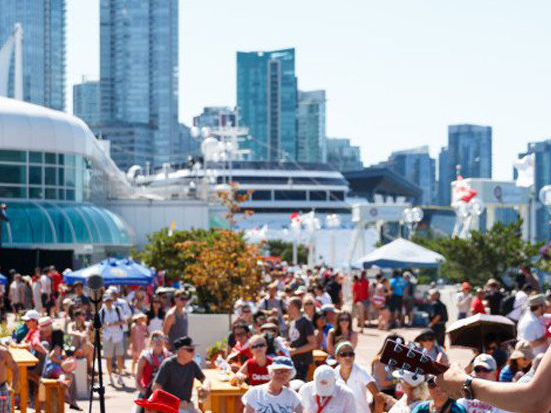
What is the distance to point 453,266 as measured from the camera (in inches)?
1579

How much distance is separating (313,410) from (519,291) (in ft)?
51.3

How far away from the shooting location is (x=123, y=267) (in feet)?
85.8

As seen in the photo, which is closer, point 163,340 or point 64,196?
point 163,340

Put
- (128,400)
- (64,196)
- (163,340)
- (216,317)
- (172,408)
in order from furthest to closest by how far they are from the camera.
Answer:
(64,196) > (216,317) > (128,400) > (163,340) > (172,408)

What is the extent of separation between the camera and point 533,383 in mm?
3504

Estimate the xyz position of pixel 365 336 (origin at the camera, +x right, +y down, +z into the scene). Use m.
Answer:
(1.96, 2.83, 29.76)

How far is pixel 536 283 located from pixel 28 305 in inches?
467

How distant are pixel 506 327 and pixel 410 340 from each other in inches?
506

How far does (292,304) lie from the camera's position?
17.3 meters

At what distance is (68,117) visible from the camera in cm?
5658

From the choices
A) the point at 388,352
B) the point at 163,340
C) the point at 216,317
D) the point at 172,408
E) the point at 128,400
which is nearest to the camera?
the point at 388,352

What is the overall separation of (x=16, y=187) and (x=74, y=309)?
3200 centimetres

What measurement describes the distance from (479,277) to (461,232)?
87.4 feet

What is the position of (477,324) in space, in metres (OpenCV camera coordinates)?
(1.75, 1.02, 11.92)

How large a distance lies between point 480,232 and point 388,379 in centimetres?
2637

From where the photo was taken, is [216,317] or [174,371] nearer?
[174,371]

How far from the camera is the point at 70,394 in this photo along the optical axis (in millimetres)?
17338

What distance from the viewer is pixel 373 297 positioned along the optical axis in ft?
106

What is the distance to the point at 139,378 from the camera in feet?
45.1

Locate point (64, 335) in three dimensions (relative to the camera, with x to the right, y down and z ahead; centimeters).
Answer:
(-309, 189, 1975)

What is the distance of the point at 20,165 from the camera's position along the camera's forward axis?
52853 millimetres

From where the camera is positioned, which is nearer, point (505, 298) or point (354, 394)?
point (354, 394)
